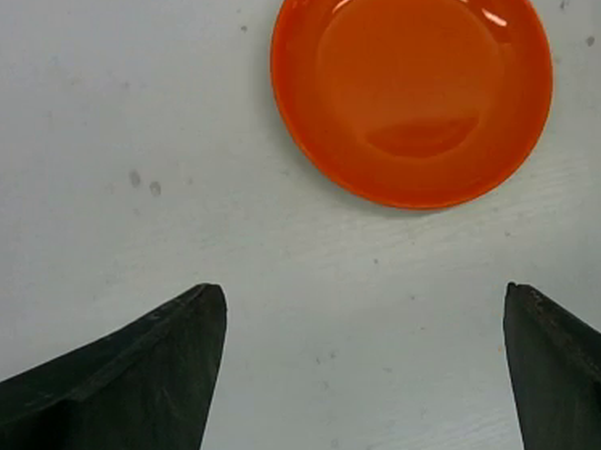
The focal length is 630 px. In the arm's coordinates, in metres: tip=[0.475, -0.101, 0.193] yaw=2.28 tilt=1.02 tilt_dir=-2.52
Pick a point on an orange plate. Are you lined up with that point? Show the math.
Orange plate: pixel (413, 68)
Spot straight below the gripper: (327, 305)
Gap right in the picture ≈ 0.046 m
Gap up in the picture ≈ 0.129 m
Picture right, in the arm's axes = (cos(yaw), sin(yaw)) = (cos(2.28), sin(2.28)) = (-0.651, 0.759)
Picture up, in the arm's axes = (-sin(yaw), cos(yaw)) = (-0.759, -0.651)
Move = gap right · picture right + gap up · picture up = 0.046 · (-0.651, 0.759) + 0.129 · (-0.759, -0.651) = (-0.128, -0.049) m
New position = tip + move = (0.475, -0.101) + (-0.128, -0.049) = (0.347, -0.150) m
Distance to move = √((-0.128)² + (-0.049)²) = 0.137 m
Lined up (within 0.02 m)? 0.137 ≥ 0.02, so no
